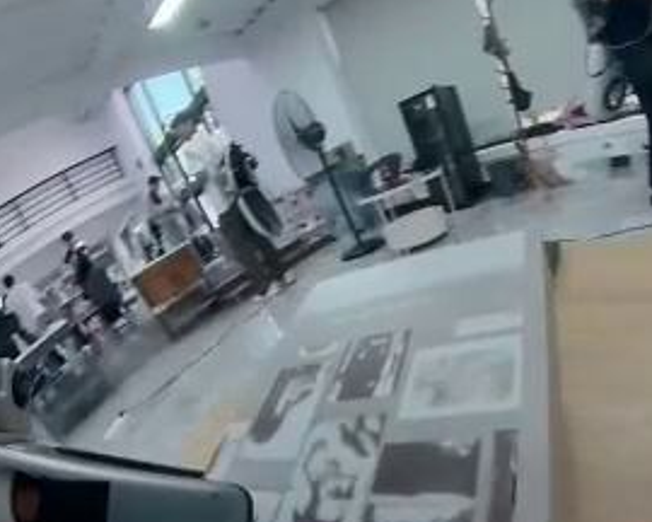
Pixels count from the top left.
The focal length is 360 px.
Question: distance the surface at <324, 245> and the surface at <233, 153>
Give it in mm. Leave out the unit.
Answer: 1920

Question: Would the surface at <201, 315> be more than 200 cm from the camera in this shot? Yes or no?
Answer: Yes.

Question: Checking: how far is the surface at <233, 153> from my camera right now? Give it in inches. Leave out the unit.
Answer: 124.7

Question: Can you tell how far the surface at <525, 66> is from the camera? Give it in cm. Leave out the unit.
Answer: 310.9

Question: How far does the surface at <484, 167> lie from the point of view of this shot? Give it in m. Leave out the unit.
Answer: 3.562

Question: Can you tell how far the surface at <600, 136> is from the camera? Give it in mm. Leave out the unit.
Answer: 2542

